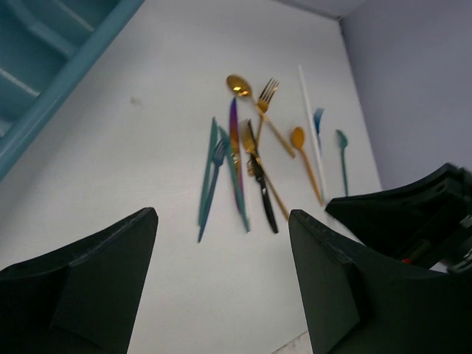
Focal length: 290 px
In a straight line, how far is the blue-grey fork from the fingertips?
Roughly 0.352 m
